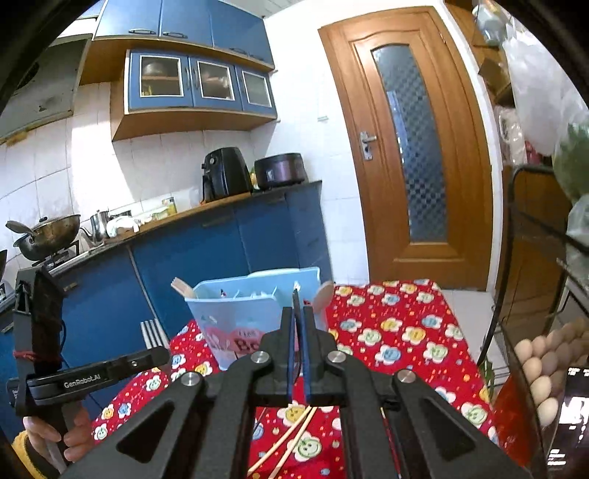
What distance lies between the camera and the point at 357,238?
60.30 inches

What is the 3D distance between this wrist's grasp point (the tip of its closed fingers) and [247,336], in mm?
179

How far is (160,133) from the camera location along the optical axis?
101.9 cm

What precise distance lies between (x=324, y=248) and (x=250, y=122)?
1073 mm

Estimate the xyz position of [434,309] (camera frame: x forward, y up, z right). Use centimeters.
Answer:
(35.7, -10.0, 26.1)

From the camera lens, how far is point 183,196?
120.0 centimetres

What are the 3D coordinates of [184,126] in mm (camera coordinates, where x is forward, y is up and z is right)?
(1072, 779, -665)

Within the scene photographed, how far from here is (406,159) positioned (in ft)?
3.726

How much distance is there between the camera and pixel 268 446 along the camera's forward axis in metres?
0.191

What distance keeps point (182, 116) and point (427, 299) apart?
131.7 centimetres

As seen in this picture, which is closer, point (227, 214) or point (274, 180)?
point (227, 214)

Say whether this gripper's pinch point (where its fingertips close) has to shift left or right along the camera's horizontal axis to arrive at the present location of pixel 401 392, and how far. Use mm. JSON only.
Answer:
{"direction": "right", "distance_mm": 33}

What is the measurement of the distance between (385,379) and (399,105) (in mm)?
1452

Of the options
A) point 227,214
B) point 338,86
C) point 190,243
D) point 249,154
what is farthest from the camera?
point 249,154

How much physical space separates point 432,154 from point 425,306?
3.608 ft

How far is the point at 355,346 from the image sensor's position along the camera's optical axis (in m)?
0.332

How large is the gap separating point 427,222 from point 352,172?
22.57 inches

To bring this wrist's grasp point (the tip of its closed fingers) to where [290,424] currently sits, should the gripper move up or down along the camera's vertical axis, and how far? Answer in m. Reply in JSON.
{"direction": "down", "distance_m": 0.168}

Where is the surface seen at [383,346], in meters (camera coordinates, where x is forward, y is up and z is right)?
(0.315, -0.142, 0.138)

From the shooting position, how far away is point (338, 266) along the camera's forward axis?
1.698m

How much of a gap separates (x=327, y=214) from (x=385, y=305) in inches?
48.17

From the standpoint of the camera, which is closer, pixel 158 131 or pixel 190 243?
pixel 190 243

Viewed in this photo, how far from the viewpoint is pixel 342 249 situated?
1620 mm

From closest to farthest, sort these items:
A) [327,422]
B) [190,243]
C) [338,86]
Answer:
[327,422]
[190,243]
[338,86]

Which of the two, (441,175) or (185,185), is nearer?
(441,175)

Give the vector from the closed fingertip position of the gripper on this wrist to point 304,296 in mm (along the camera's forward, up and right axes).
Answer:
(188, -21, 13)

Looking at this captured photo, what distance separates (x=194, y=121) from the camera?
1.056 metres
